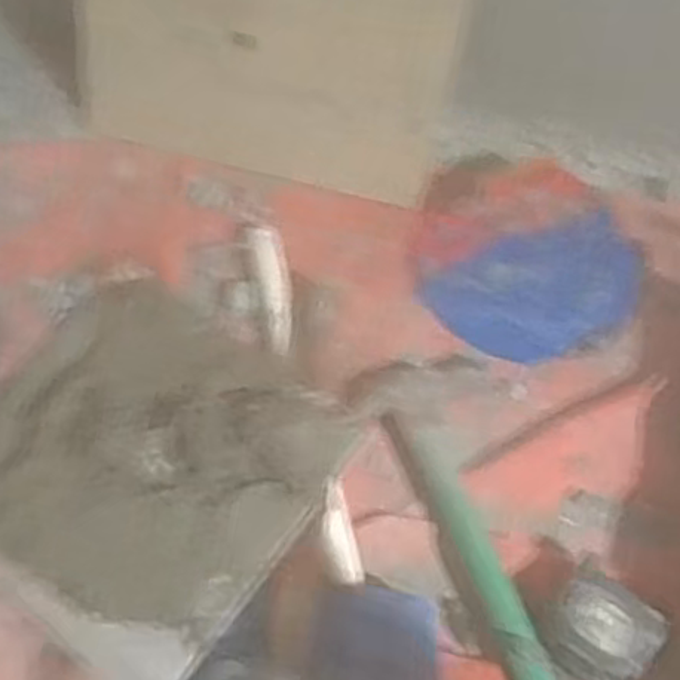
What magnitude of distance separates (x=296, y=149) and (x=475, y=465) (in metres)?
0.294

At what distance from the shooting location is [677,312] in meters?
0.729

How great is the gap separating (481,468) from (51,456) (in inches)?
15.04

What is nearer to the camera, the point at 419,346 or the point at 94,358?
the point at 94,358

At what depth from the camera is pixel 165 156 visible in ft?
2.568

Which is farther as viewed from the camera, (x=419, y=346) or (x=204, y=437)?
(x=419, y=346)

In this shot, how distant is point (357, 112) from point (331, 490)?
0.971ft

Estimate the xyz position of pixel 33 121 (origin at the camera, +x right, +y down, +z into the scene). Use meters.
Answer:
(-0.271, -0.194, 0.785)

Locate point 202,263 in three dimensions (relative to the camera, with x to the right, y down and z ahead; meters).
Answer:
(-0.114, -0.064, 0.748)

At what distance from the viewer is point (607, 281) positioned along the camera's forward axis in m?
0.745

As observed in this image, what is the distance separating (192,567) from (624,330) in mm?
472

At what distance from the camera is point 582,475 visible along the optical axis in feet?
2.255

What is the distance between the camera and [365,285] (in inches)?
29.07

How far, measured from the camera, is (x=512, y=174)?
2.504 ft

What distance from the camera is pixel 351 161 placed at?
74.0cm

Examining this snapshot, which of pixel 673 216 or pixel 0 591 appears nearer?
pixel 0 591

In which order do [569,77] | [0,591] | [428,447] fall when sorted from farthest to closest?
[569,77]
[428,447]
[0,591]

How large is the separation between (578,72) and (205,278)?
1.146ft

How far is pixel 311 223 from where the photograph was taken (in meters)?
0.757

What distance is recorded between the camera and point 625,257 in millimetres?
752

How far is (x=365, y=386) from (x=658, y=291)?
9.85 inches

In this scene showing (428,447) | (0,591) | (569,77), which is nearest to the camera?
(0,591)

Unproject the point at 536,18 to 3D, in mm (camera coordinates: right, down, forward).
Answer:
(156, -257, 729)
